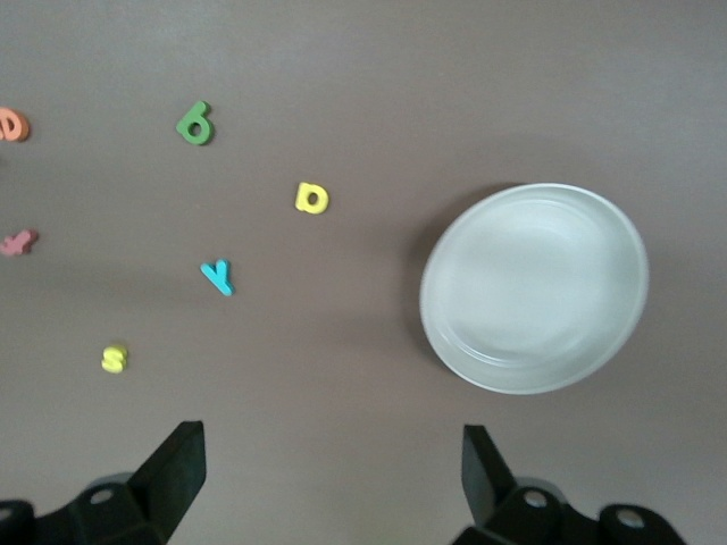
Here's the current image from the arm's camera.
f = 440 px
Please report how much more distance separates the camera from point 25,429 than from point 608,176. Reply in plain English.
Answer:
By about 0.083 metres.
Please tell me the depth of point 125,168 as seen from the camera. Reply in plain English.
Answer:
It's 0.377 metres away.
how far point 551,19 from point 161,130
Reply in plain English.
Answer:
Best guess: 0.327 metres.
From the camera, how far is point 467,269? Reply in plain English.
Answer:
Looks like 0.397 metres.
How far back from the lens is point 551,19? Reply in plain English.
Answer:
Maybe 0.341 metres.
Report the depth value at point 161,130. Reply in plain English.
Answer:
That's 0.367 metres.
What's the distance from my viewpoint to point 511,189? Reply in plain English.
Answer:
Looks like 0.355 metres.
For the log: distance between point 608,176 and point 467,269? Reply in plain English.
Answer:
It comes to 0.145 metres.
